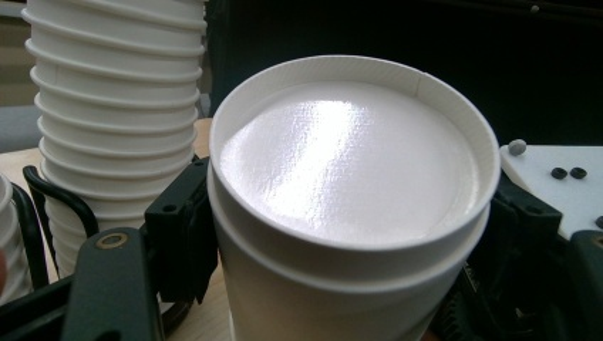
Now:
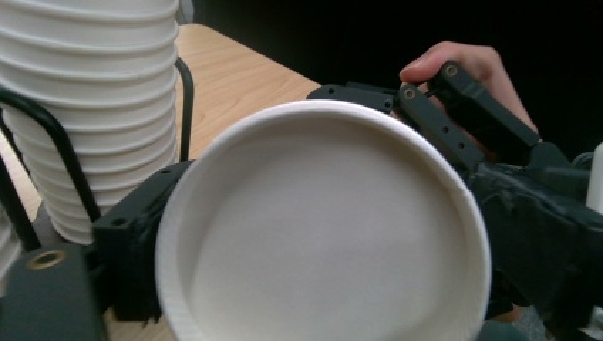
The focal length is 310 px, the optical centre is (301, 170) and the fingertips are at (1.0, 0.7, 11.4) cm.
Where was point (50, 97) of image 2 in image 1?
[89, 191]
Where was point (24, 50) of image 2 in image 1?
[76, 155]
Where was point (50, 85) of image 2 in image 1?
[90, 182]
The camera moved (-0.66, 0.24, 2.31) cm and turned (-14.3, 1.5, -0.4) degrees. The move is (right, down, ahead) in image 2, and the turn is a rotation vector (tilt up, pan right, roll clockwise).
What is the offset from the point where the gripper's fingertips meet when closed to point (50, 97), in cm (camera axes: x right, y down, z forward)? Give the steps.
Same point in image 1: (89, 191)
Lens distortion: small
Without the rotation = (89, 191) rotated by (14.3, -1.5, 0.4) degrees = (74, 111)
Shift in x = 74 - 50 = 24 px
Pixels from centre = 74 - 301 = -227 px
Depth = (focal length × move right - pixels from centre × move ahead) / shift = (310 × (-0.66) - (-227) × 2.31) / 24 = (-204.6 - (-524.37)) / 24 = 319.77 / 24 = 13.3 cm
Right of the camera = (x - centre x) × depth / focal length = (50 - 301) × 13.3 / 310 = -10.8 cm
Down from the camera = (y - centre y) × depth / focal length = (97 - 170) × 13.3 / 310 = -3.1 cm
From the fingertips = (right, down, depth) - fingertips = (-10.8, -3.1, 13.3) - (1.0, 0.7, 11.4) = (-11.8, -3.8, 1.9) cm
Is that point where the fingertips would close? no
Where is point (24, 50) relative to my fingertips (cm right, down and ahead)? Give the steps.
Same point in image 1: (76, 155)
Lens distortion: small
Without the rotation = (76, 155) rotated by (14.3, -1.5, 0.4) degrees = (53, 72)
Shift in x = 53 - 24 = 29 px
Pixels from centre = 53 - 301 = -248 px
Depth = (focal length × move right - pixels from centre × move ahead) / shift = (310 × (-0.66) - (-248) × 2.31) / 29 = (-204.6 - (-572.88)) / 29 = 368.28 / 29 = 12.7 cm
Right of the camera = (x - centre x) × depth / focal length = (24 - 301) × 12.7 / 310 = -11.3 cm
Down from the camera = (y - centre y) × depth / focal length = (50 - 170) × 12.7 / 310 = -4.9 cm
From the fingertips = (right, down, depth) - fingertips = (-11.3, -4.9, 12.7) - (1.0, 0.7, 11.4) = (-12.3, -5.6, 1.3) cm
Is that point where the fingertips would close? no
